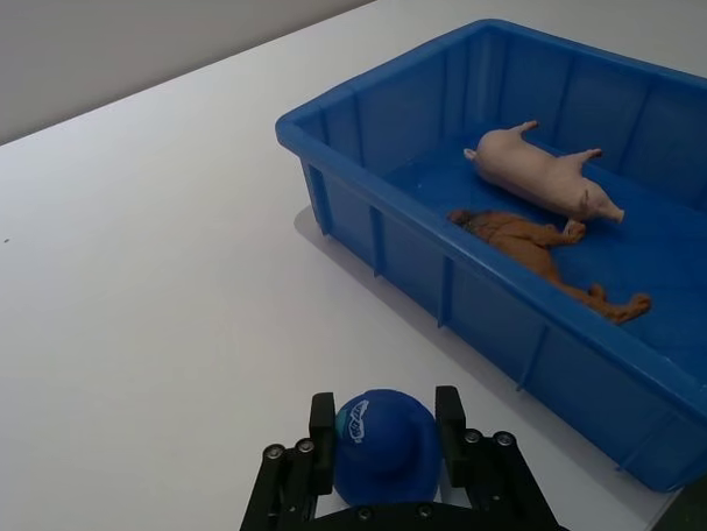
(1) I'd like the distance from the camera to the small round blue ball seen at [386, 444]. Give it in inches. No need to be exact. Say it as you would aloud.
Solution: Six inches
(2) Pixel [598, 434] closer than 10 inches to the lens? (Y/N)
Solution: Y
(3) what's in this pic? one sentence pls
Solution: A black gripper holds a rounded blue object over a white surface, next to a blue plastic bin with two toy animals in it.
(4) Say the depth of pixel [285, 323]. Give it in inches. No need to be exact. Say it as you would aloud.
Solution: Nine inches
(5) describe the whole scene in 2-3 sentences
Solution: A blue plastic bin sits on a white surface, with a pink toy pig and a brown toy animal lying inside. In the foreground, a black two-fingered gripper has a rounded blue object with a white marking between its fingers. A plain pale wall is visible at the top left.
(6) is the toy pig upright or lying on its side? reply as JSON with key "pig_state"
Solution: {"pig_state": "lying on its side"}
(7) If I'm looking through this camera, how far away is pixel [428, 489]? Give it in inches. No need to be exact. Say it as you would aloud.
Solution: Six inches
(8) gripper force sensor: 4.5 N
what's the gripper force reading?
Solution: 4.5 N
